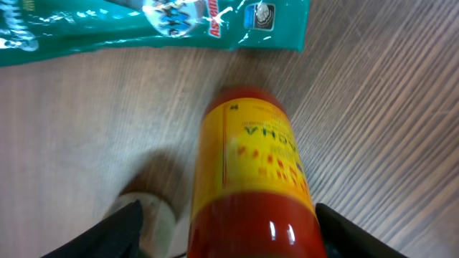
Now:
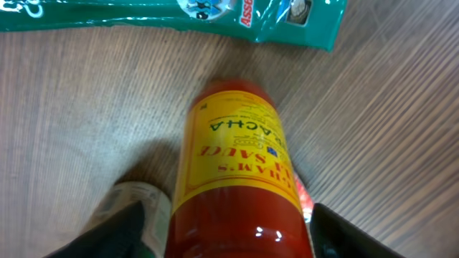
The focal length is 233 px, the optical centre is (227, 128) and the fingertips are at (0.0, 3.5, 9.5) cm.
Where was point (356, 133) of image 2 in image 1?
[346, 128]
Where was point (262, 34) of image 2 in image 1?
[233, 42]
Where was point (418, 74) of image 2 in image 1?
[400, 63]
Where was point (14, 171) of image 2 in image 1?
[27, 191]
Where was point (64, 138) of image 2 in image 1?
[69, 157]
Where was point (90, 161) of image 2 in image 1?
[95, 176]
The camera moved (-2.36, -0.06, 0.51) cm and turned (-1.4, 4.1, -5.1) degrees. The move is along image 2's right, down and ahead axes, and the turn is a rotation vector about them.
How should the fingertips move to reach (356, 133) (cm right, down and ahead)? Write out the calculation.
Same point in image 1: (346, 128)
Lens distortion: small
Corrected for the turn = (346, 128) rotated by (1.4, -4.1, 5.1) degrees = (325, 132)
Parallax in x = 325 − 356 = -31 px
Pixels from centre = 325 − 227 = 98 px
Depth = (focal length × move right − pixels from centre × move ahead) / parallax = (233 × (-2.36) − 98 × 0.51) / (-31) = (-549.88 − 49.98) / (-31) = -599.86 / (-31) = 19.4 cm
Right of the camera ≈ 10.9 cm
Down from the camera ≈ 0.4 cm
From the fingertips = (right, down, depth) − fingertips = (10.9, 0.4, 19.4) − (0.0, 3.5, 9.5) = (10.9, -3.1, 9.9) cm
Between the fingers? no
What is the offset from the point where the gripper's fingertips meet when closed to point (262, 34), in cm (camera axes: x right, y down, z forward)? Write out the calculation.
Same point in image 1: (233, 42)
Lens distortion: small
Corrected for the turn = (233, 42) rotated by (1.4, -4.1, 5.1) degrees = (224, 36)
Parallax in x = 224 − 262 = -38 px
Pixels from centre = 224 − 227 = -3 px
Depth = (focal length × move right − pixels from centre × move ahead) / parallax = (233 × (-2.36) − (-3) × 0.51) / (-38) = (-549.88 − (-1.53)) / (-38) = -548.35 / (-38) = 14.4 cm
Right of the camera = (x − centre x) × depth / focal length = (262 − 227) × 14.4 / 233 = 2.2 cm
Down from the camera = (y − centre y) × depth / focal length = (34 − 128) × 14.4 / 233 = -5.8 cm
From the fingertips = (right, down, depth) − fingertips = (2.2, -5.8, 14.4) − (0.0, 3.5, 9.5) = (2.2, -9.3, 4.9) cm
Between the fingers? no
